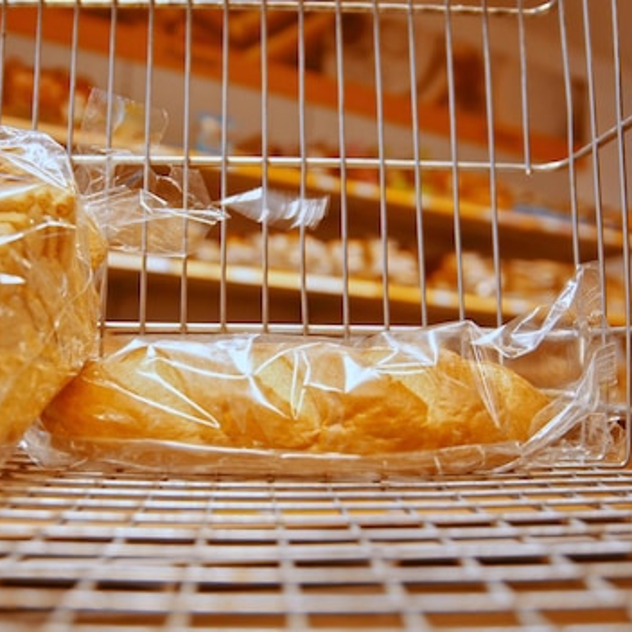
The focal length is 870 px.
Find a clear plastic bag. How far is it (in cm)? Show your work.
Location: (345, 403)
Edges: (33, 430), (614, 376)
Span in the image = √((614 - 33)² + (430 - 376)²) = 584 px
Physical span ≈ 29.0 cm
Distance from the camera = focal length · physical span / span in the image = 870 · 29.0 / 584 = 43.2 cm
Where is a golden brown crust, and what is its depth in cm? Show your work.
Location: (295, 399)
Edges: (58, 395), (546, 403)
Span in the image = √((546 - 58)² + (403 - 395)²) = 488 px
Physical span ≈ 24.0 cm
Distance from the camera = focal length · physical span / span in the image = 870 · 24.0 / 488 = 42.8 cm
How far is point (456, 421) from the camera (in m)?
0.423
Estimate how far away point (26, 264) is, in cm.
37.5
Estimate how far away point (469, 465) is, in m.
0.430
